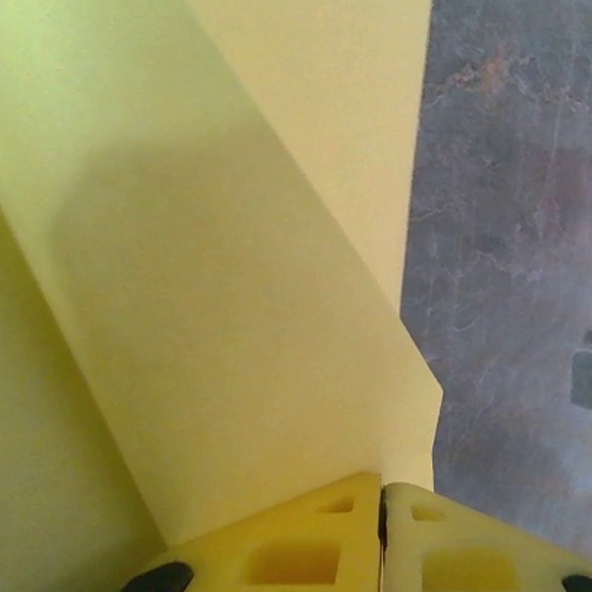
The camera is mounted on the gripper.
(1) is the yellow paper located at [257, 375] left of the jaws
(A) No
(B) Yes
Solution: (B)
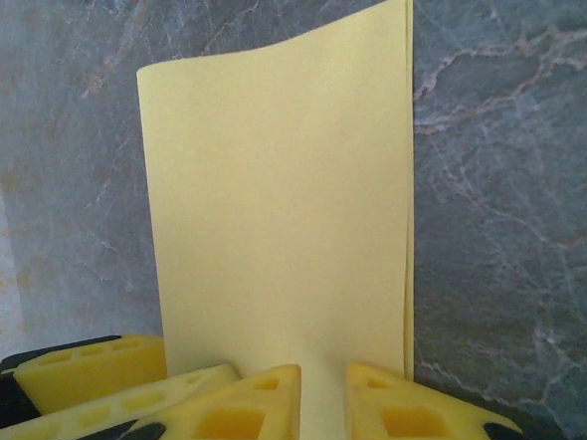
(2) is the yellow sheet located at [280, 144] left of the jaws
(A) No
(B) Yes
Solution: (B)
